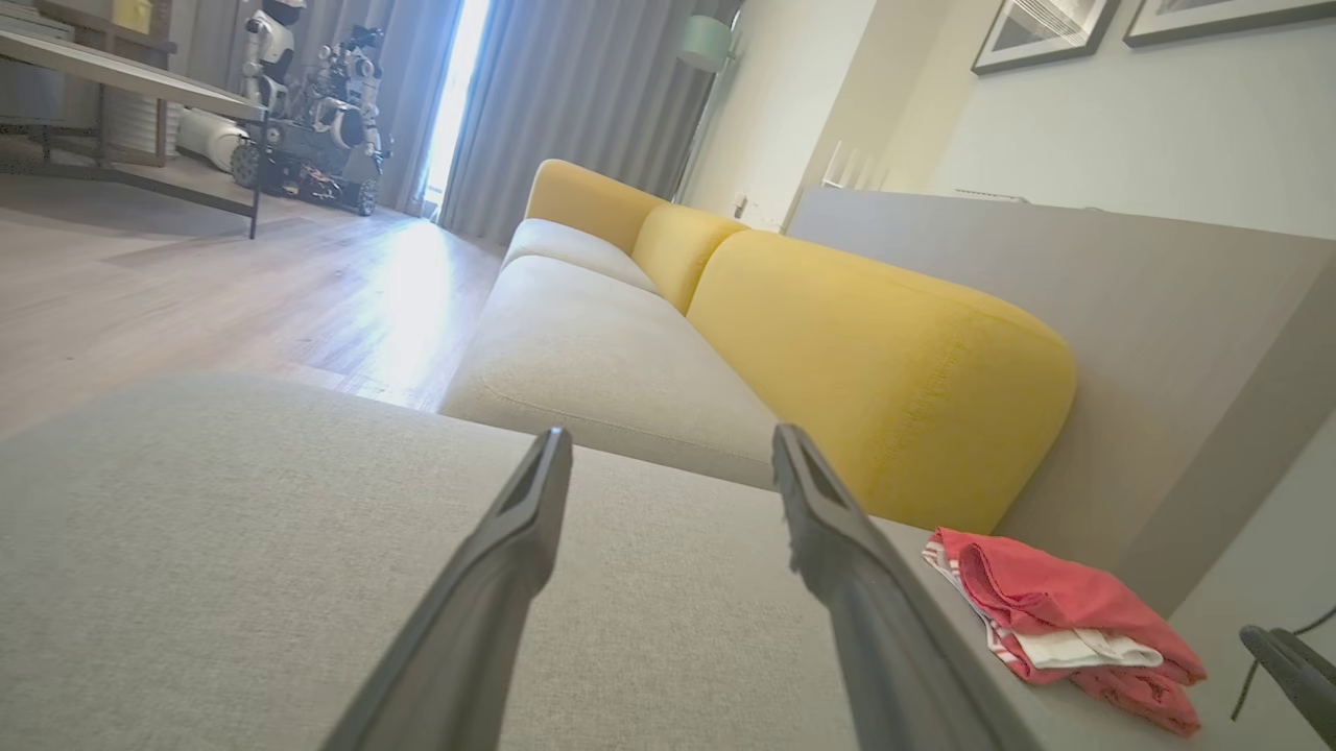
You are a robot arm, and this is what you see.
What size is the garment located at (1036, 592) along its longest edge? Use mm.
215mm
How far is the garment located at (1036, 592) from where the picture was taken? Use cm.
41.5cm
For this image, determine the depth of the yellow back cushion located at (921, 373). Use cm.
74.2cm
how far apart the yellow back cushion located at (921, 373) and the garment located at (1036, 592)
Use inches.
15.3in
